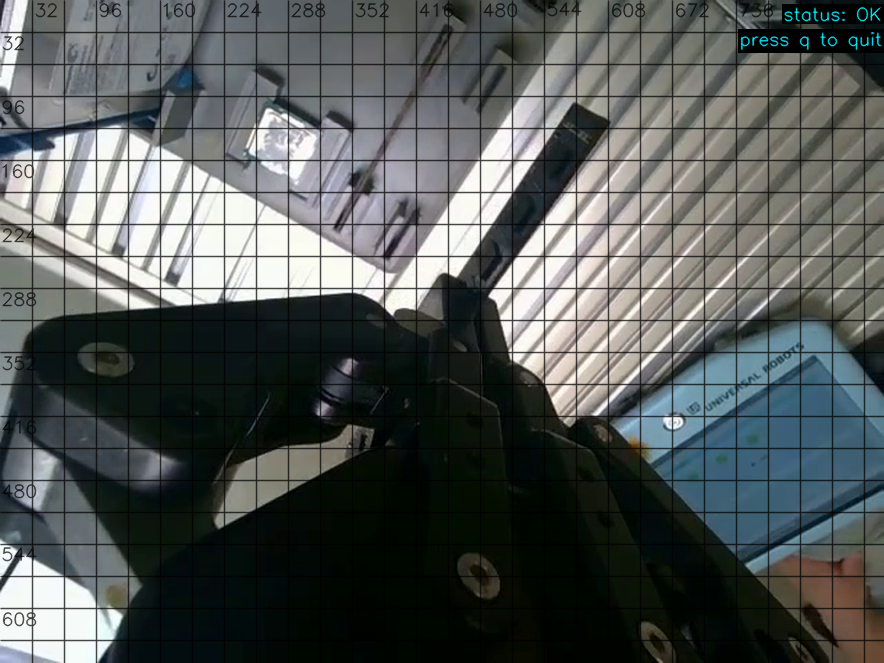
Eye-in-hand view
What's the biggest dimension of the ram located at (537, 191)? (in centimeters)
about 5.3 centimetres
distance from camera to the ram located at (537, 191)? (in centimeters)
about 14.0 centimetres
